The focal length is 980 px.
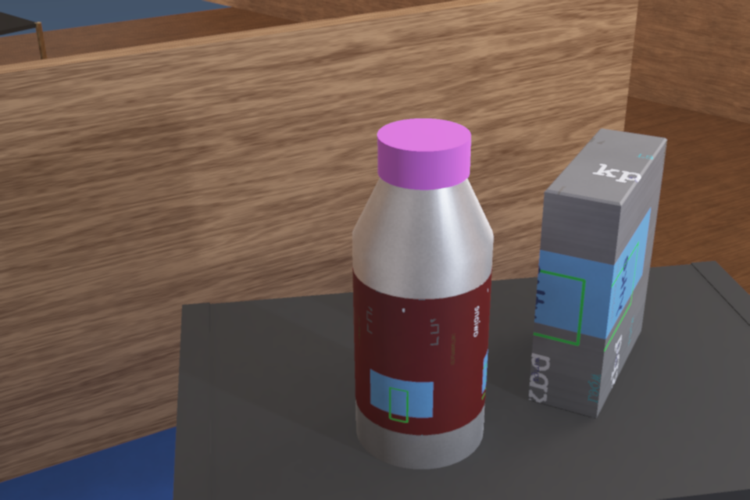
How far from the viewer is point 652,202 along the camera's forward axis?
1.262 ft

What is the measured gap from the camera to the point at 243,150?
0.76 meters

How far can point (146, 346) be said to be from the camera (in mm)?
782

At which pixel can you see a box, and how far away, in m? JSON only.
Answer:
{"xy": [594, 269], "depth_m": 0.344}

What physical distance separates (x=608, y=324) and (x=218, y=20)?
452.2 cm

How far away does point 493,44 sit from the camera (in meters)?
0.83

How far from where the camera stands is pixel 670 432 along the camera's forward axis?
363mm

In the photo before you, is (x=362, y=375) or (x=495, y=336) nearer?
(x=362, y=375)

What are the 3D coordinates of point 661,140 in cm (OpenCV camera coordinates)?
(11.2, -4.3, 38.2)

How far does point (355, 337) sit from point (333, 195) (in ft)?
1.57

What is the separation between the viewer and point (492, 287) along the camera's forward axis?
0.46 metres

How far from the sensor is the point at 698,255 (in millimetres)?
2461

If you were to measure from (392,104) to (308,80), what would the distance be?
0.08m

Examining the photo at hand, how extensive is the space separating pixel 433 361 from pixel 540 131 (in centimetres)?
60.7

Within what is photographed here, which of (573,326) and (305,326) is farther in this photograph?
(305,326)

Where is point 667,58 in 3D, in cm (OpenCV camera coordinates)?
(103.1, -67.3, 343.9)

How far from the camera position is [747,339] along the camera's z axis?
0.42 metres

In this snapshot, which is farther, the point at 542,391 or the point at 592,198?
the point at 542,391
